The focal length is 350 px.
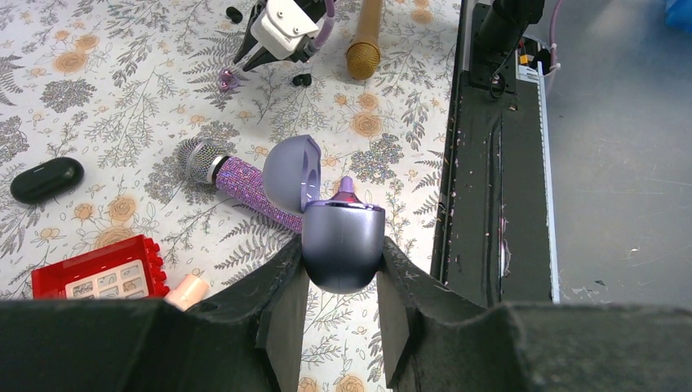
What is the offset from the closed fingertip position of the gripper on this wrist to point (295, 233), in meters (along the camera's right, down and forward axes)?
(-0.056, 0.019, 0.244)

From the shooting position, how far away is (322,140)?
0.454 metres

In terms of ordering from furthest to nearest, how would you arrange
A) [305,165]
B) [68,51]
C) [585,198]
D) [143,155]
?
[68,51], [585,198], [143,155], [305,165]

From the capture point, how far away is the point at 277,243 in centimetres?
38.4

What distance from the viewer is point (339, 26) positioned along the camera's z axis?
0.559m

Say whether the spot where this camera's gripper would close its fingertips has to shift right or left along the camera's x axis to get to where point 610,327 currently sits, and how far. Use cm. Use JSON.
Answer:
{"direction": "right", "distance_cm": 2.7}

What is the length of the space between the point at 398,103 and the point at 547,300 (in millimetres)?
309

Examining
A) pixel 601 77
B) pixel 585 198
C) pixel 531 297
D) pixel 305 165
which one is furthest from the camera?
pixel 601 77

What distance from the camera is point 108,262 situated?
0.348m

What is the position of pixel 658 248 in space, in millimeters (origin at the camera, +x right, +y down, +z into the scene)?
(381, 60, 425)

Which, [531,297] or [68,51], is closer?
[531,297]

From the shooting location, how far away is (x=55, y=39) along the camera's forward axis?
0.488m

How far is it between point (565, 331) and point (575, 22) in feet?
2.558

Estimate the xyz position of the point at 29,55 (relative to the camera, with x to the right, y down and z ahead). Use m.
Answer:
(-0.430, -0.194, 0.471)

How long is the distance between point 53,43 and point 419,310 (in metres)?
0.640

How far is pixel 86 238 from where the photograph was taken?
36.7 centimetres

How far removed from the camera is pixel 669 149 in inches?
19.79

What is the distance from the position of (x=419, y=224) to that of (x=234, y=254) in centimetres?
21.0

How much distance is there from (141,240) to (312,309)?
0.183 meters

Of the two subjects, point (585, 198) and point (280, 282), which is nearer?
point (280, 282)

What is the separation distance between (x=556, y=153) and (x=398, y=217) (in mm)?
251

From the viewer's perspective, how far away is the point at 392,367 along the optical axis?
10.2 cm

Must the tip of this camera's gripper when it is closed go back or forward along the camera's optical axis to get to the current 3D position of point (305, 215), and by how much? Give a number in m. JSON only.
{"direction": "back", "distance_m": 0.037}

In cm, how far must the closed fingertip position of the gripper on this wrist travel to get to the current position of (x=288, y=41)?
25.7

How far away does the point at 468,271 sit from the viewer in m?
0.391

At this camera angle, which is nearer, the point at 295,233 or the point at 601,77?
the point at 295,233

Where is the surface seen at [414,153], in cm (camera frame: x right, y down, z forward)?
(8.7, -6.1, 45.9)
